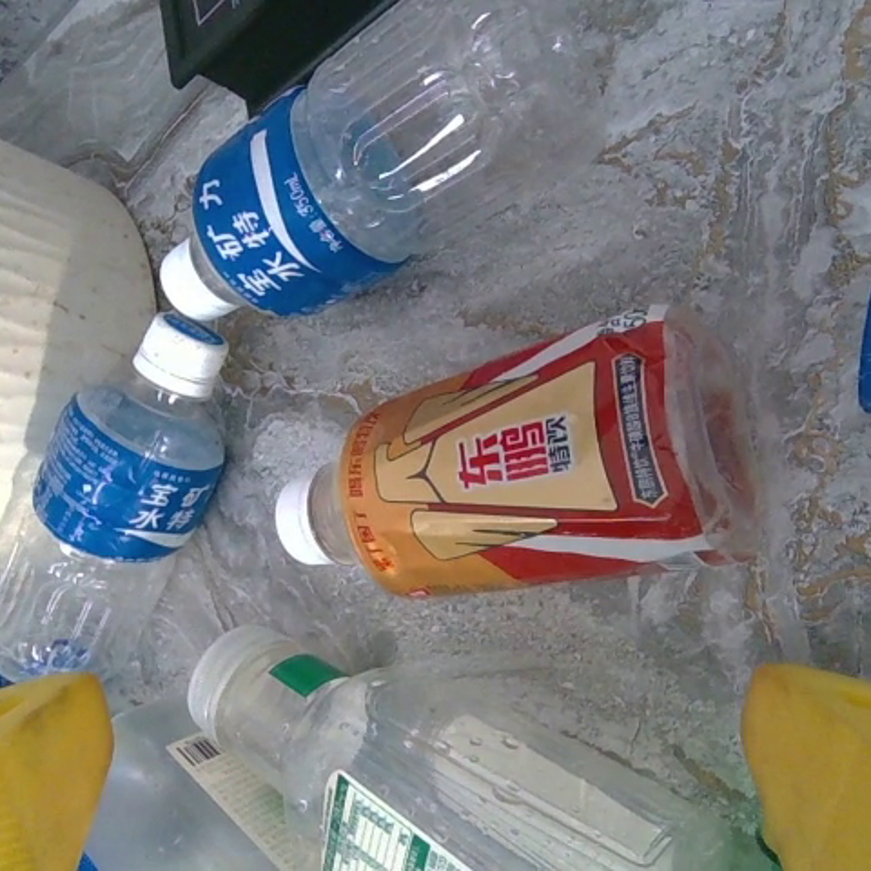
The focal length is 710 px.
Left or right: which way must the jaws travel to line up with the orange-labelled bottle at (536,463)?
Right
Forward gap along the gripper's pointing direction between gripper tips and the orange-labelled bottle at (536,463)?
67 millimeters
